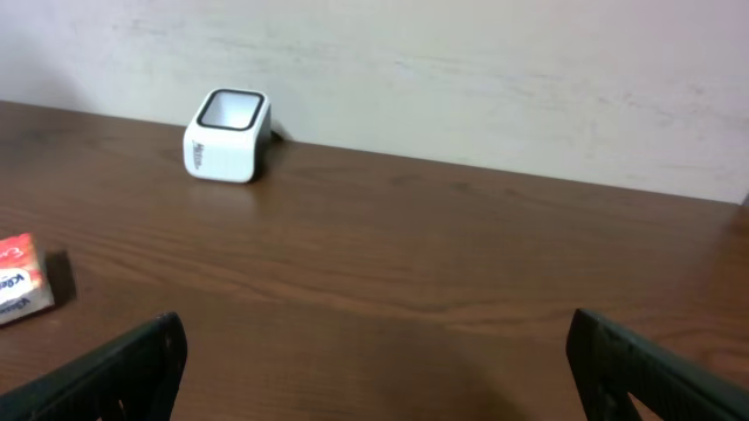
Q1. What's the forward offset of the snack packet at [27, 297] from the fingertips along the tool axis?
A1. roughly 0.144 meters

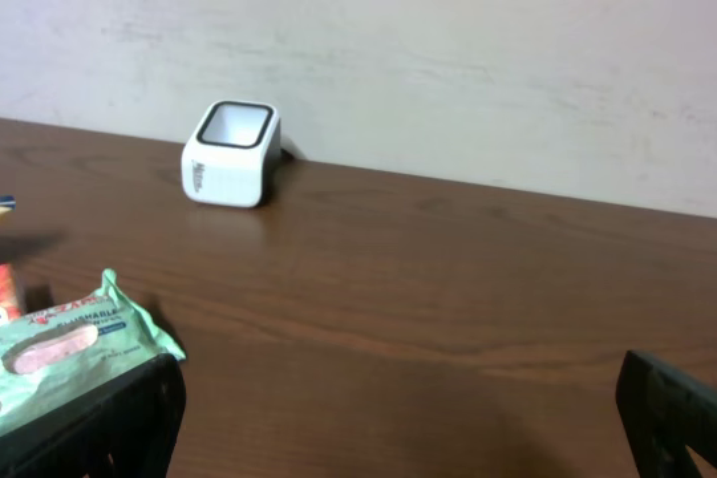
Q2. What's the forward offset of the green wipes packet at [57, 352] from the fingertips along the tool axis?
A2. roughly 0.124 meters

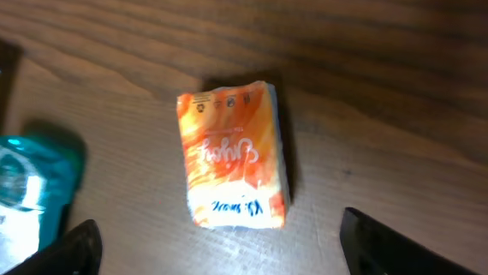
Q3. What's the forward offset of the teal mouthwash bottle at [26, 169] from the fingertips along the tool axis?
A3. roughly 0.086 meters

